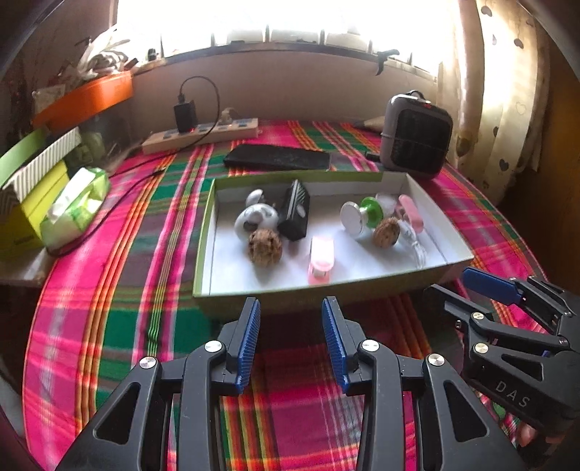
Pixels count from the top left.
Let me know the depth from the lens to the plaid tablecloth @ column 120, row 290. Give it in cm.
16.5 cm
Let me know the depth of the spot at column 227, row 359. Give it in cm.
7.4 cm
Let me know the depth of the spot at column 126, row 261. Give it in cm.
18.9 cm
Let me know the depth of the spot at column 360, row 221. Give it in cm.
19.9 cm
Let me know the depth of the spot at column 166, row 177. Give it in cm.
30.1 cm
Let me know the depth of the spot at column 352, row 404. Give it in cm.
11.6 cm
